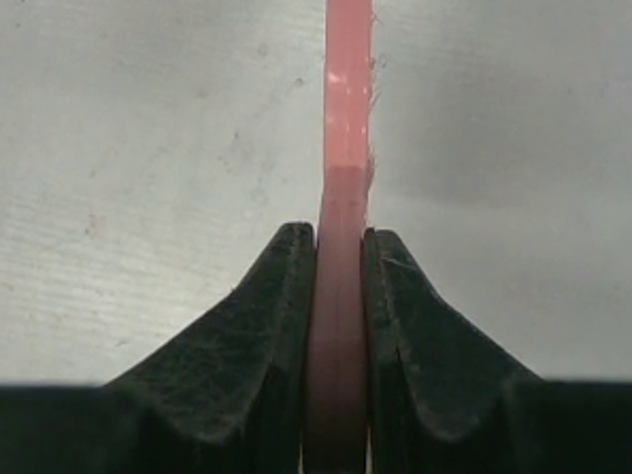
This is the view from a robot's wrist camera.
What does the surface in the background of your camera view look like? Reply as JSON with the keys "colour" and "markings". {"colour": "pale grey or off-white", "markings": "small scattered specks and smudges"}
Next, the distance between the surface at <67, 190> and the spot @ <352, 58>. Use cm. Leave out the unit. 24.7
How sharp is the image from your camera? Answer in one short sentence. The image is rather soft and blurry, with little fine detail.
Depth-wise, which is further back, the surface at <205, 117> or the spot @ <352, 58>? surface at <205, 117>
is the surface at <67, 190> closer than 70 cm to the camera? yep
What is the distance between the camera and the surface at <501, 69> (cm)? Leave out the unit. 35.3
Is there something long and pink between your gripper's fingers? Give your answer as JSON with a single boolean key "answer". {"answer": true}
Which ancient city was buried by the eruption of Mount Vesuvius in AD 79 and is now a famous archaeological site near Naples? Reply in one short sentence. The city was Pompeii.
